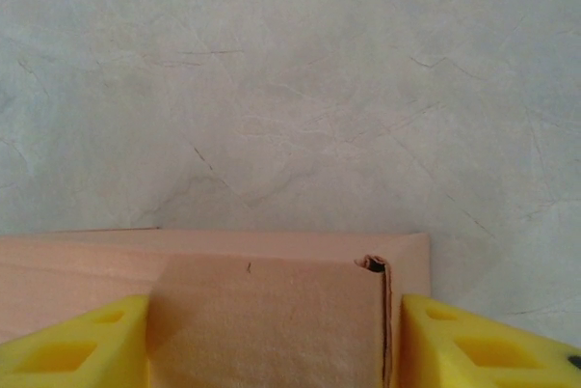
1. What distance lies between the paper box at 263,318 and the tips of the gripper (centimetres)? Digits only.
1.5
